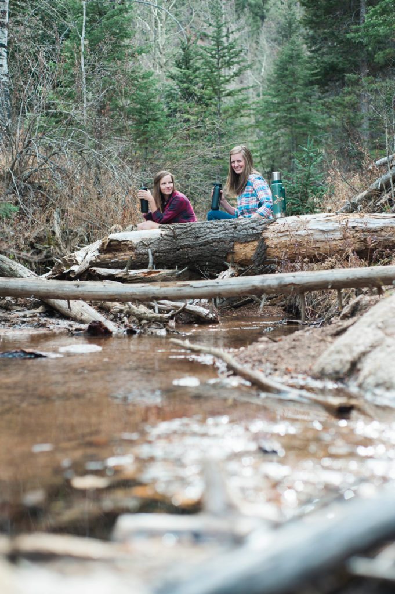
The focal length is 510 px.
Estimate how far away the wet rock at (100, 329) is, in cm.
559.0
